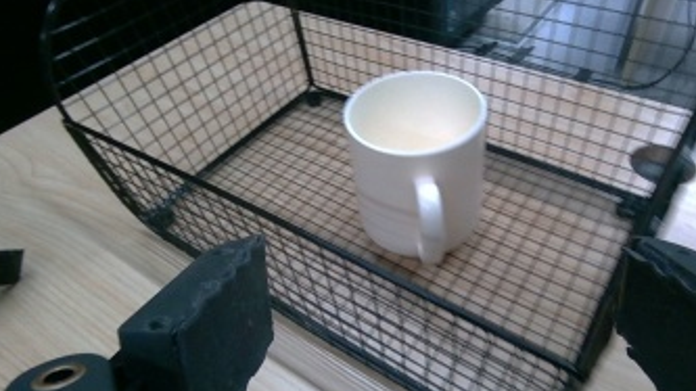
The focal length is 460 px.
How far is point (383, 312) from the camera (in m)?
0.28
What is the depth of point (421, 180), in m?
0.24
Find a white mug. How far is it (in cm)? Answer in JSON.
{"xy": [414, 159], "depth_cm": 23.3}
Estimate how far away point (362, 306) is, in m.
0.29
